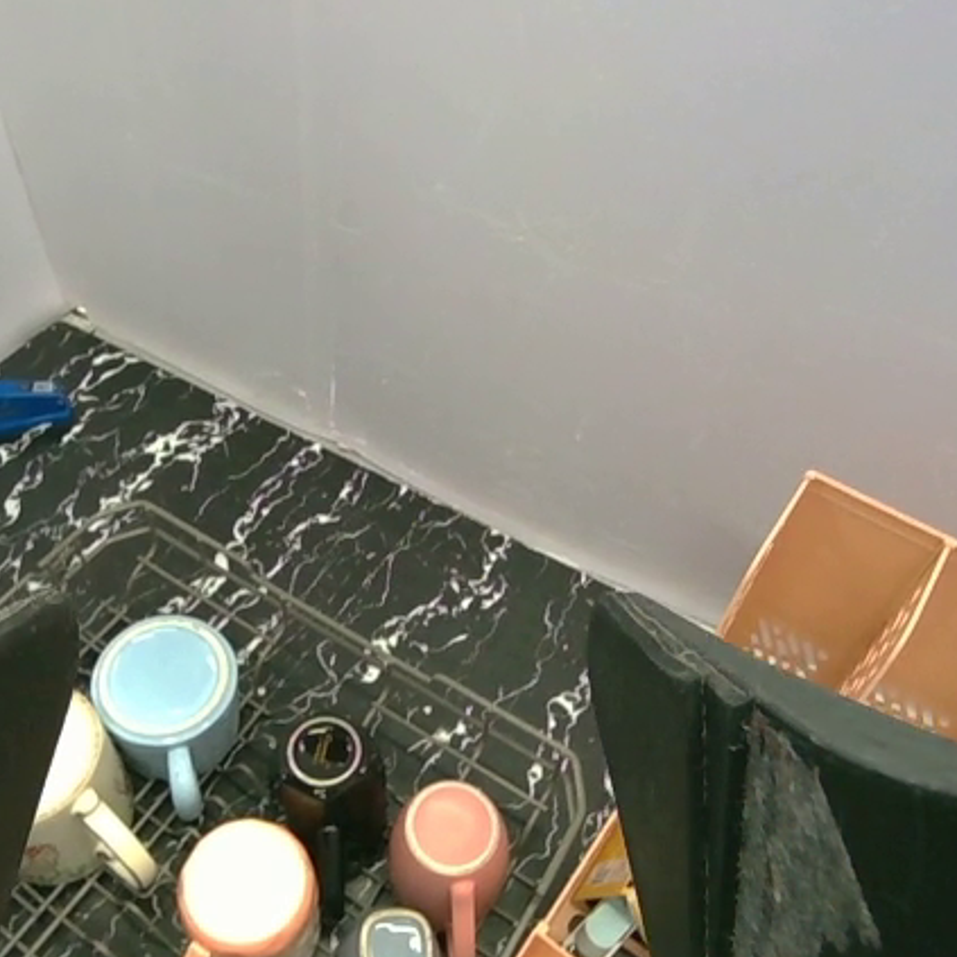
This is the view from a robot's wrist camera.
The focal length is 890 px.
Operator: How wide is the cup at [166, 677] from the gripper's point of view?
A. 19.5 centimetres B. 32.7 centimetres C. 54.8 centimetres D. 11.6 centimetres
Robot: D
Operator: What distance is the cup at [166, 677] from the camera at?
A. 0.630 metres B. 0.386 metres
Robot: A
